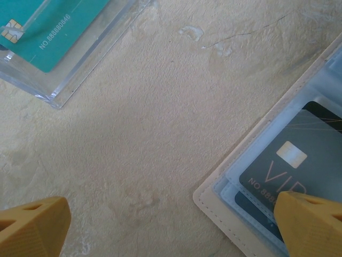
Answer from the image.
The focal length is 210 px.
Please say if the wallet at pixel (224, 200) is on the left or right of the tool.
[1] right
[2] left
1
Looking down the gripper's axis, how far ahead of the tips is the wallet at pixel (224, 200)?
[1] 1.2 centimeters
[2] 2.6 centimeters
1
